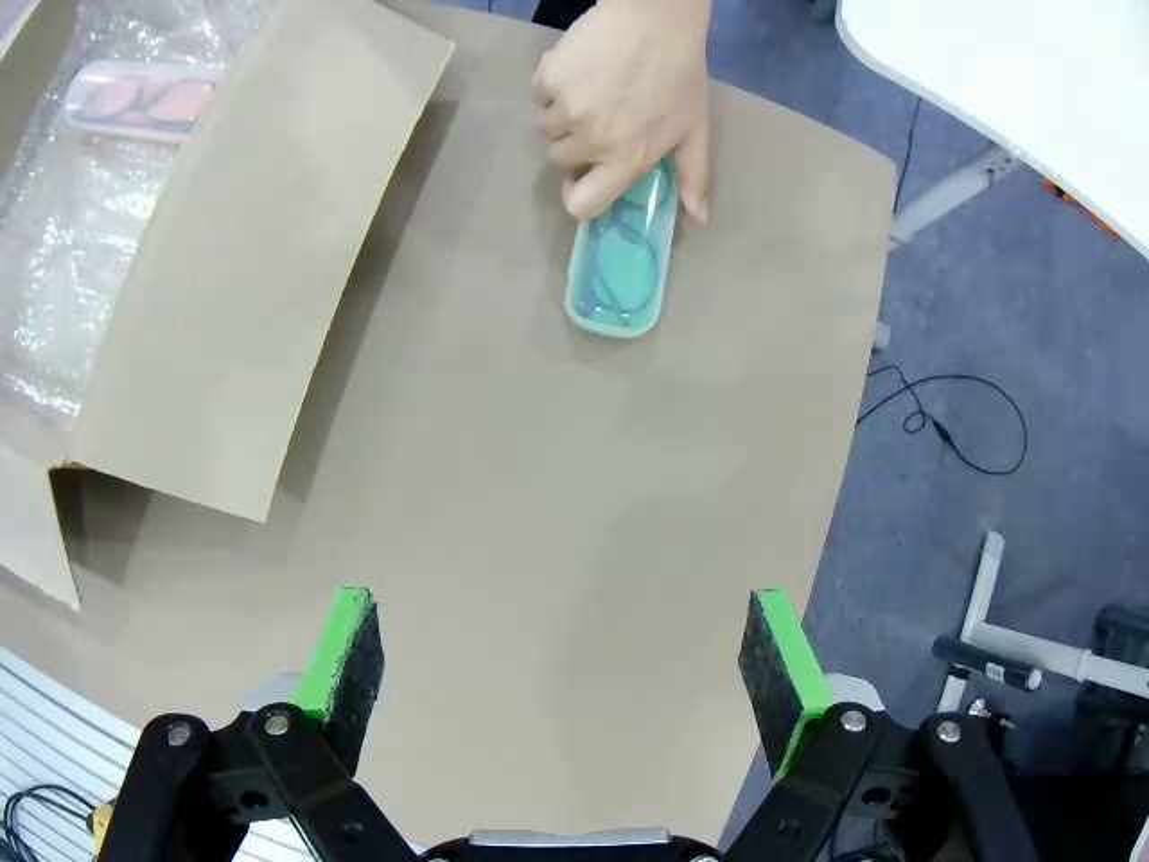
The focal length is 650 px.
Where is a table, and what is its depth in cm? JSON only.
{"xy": [539, 503], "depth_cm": 41.1}
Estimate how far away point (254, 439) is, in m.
0.345
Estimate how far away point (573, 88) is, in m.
0.324
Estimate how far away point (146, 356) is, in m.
0.307
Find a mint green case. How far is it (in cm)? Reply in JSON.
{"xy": [625, 270], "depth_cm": 40.9}
